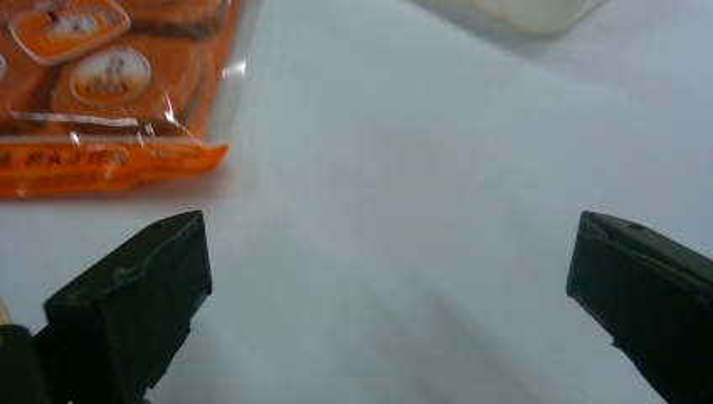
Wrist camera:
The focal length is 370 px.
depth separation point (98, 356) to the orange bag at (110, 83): 11.6 centimeters
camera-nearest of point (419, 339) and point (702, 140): point (419, 339)
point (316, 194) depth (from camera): 16.7 centimeters
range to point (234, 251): 15.2 centimeters
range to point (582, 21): 23.8 centimeters
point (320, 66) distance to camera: 21.4 centimeters
